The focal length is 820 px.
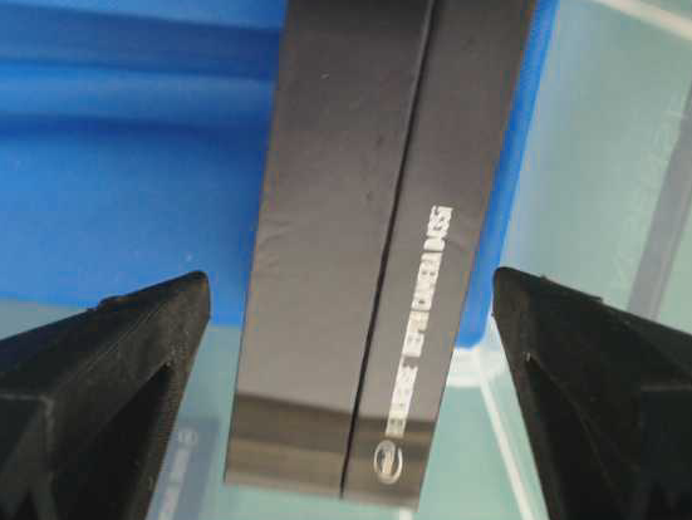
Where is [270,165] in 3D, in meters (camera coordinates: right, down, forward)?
(-0.017, -0.021, 0.182)

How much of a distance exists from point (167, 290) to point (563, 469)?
0.072 m

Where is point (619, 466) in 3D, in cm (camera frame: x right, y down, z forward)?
(3.6, 2.8, 10.8)

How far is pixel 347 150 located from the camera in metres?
0.180

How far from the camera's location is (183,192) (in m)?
0.279

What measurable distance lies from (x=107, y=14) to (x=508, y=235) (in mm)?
148

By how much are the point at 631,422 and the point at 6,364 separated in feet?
0.257

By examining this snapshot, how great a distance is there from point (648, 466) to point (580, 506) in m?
0.026

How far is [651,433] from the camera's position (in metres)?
0.094

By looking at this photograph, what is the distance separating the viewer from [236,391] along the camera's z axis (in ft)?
0.663

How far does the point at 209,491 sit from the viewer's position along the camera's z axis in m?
0.308

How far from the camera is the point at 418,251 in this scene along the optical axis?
0.187m

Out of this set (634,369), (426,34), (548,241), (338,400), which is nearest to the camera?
(634,369)

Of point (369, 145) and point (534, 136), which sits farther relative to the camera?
point (534, 136)

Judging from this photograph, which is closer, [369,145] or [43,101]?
[369,145]

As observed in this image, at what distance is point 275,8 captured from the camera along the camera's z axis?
0.256 m

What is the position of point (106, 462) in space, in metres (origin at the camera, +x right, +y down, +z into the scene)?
(-0.036, 0.031, 0.123)

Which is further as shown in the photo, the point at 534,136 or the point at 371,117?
the point at 534,136

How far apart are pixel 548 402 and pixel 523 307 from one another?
1.7 cm

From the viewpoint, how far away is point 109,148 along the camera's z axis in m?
0.275

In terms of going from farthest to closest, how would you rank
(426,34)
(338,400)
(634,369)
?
(338,400)
(426,34)
(634,369)

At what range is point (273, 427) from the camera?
0.205 meters

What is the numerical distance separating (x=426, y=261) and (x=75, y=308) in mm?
164
